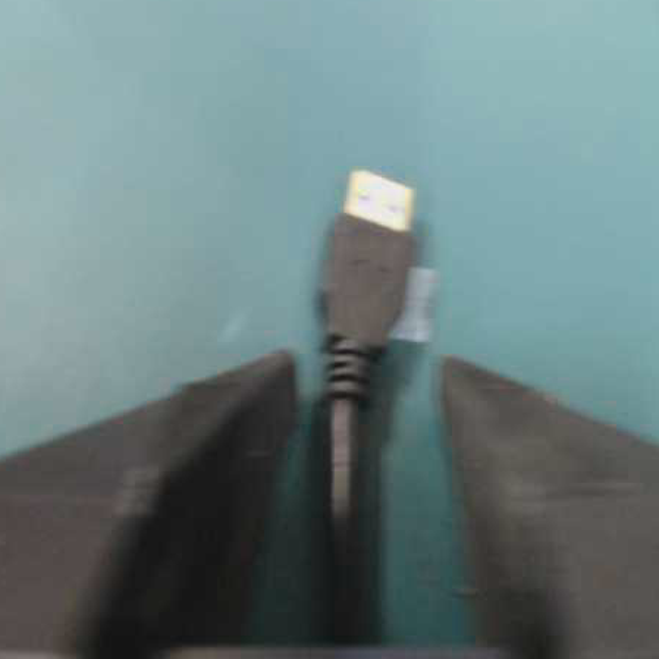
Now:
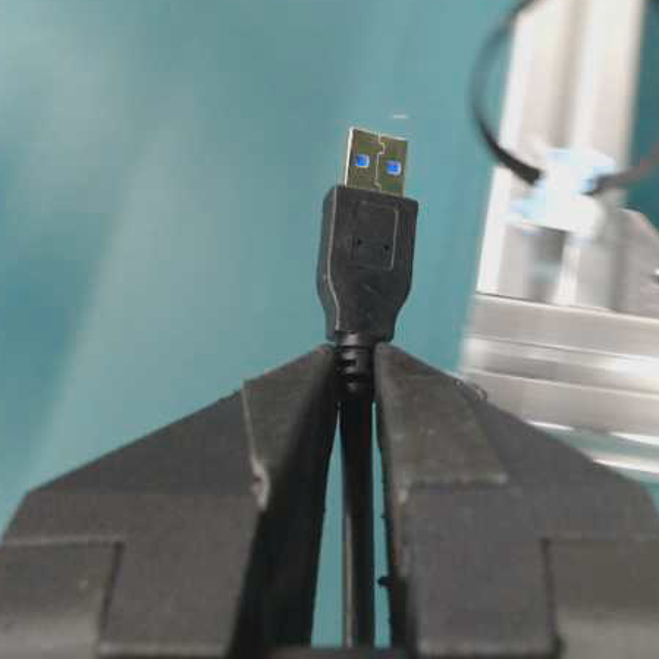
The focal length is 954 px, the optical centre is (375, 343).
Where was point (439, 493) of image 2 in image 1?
on the gripper
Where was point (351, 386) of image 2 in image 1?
moved
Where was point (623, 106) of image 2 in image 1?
out of view
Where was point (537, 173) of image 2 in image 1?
out of view
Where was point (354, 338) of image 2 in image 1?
moved
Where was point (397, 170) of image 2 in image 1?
moved
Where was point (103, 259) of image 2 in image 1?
out of view
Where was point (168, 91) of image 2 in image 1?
out of view
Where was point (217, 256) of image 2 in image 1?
out of view
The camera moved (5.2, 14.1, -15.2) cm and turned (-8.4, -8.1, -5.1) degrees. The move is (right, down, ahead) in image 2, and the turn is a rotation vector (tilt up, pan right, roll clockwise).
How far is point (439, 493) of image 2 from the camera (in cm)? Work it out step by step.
Match in image 1: it moves with the camera, so can't triangulate
Depth by eye ≈ 8.0 cm
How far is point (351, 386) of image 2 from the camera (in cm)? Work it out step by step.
Match in image 1: it moved, so can't triangulate
Depth by eye ≈ 16.0 cm
